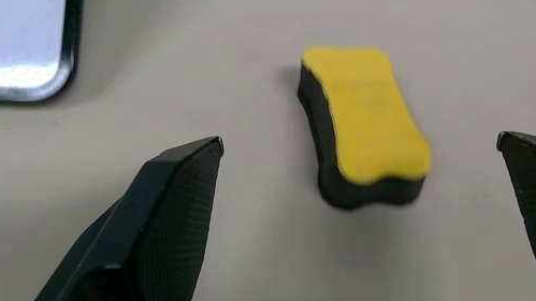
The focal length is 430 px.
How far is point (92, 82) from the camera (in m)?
0.163
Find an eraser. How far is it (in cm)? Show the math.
Location: (363, 124)
Endpoints: (312, 136), (411, 113)
Apparent size = sqrt((411 - 312)^2 + (136 - 113)^2) = 102 px
Real size: about 3.7 cm
Distance = focal length * real size / apparent size = 430 * 3.7 / 102 = 15.6 cm
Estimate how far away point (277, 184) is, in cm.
14.7
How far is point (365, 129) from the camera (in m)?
0.147
